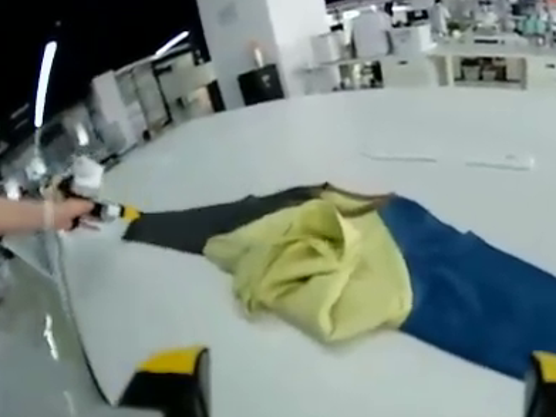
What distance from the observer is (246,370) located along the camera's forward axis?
0.847 feet

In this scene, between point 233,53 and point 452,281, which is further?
point 233,53

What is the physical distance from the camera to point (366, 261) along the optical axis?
0.32 metres

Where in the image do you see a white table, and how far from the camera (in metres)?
[492,127], 0.507 metres

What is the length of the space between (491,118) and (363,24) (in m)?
2.06

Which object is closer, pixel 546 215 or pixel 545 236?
pixel 545 236

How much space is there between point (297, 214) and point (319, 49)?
2643 millimetres

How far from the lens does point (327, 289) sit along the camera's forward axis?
277 mm

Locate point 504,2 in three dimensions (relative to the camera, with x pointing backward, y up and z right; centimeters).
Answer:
(-382.9, 458.5, 432.0)

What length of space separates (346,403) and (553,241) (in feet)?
0.94

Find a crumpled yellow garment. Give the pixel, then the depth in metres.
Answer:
[317, 262], 0.304 metres

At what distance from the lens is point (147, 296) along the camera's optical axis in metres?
0.42

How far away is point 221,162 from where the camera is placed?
82.1 centimetres

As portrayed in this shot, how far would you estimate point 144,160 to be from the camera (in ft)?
4.36

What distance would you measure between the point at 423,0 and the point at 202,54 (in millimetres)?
5399

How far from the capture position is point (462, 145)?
474mm

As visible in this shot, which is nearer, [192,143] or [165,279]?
[165,279]

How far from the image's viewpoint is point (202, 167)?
85.0 centimetres

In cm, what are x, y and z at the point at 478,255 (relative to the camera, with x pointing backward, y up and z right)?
(-26.0, -5.1, 20.8)
